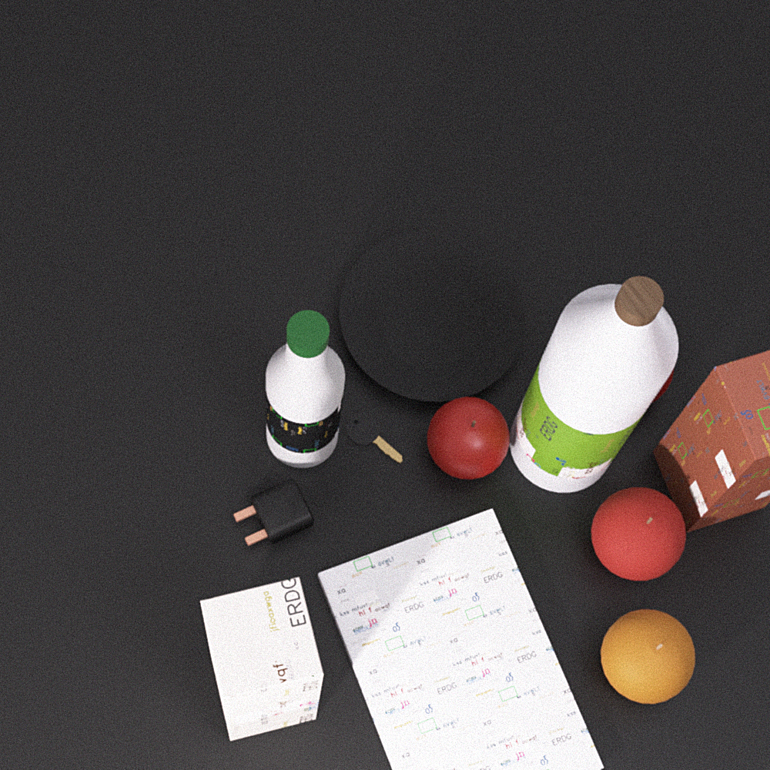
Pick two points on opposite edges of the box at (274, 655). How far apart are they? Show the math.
Real size: about 6.9 cm
Endpoints: (215, 670), (316, 646)
Size in pixels = sqrt((316 - 215)^2 + (670 - 646)^2) = 104 px
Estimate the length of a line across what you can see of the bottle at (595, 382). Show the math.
Real size: about 8.6 cm
Endpoints: (545, 349), (642, 414)
Size in pixels = sqrt((642 - 545)^2 + (414 - 349)^2) = 117 px
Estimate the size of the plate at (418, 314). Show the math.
Real size: about 16.0 cm
Endpoints: (339, 314), (525, 314)
Size in pixels = 525 - 339 = 186 px
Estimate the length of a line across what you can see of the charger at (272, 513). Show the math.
Real size: about 4.3 cm
Endpoints: (262, 491), (284, 538)
Size in pixels = sqrt((284 - 262)^2 + (538 - 491)^2) = 52 px
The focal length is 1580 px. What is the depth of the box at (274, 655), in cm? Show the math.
Distance = focal length * real size / size in pixels = 1580 * 6.9 / 104 = 104.8 cm
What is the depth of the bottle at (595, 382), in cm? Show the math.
Distance = focal length * real size / size in pixels = 1580 * 8.6 / 117 = 116.1 cm
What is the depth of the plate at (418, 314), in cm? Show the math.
Distance = focal length * real size / size in pixels = 1580 * 16.0 / 186 = 135.9 cm
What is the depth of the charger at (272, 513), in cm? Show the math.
Distance = focal length * real size / size in pixels = 1580 * 4.3 / 52 = 130.7 cm
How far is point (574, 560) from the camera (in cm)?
130.3
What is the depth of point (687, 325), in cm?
138.4
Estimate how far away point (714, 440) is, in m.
1.19
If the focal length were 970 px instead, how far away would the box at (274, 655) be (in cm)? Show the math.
Distance = focal length * real size / size in pixels = 970 * 6.9 / 104 = 64.4 cm
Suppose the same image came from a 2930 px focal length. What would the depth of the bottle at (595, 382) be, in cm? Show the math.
Distance = focal length * real size / size in pixels = 2930 * 8.6 / 117 = 215.4 cm
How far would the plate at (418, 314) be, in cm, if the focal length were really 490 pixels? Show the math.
Distance = focal length * real size / size in pixels = 490 * 16.0 / 186 = 42.2 cm
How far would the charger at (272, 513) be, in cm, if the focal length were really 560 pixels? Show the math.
Distance = focal length * real size / size in pixels = 560 * 4.3 / 52 = 46.3 cm
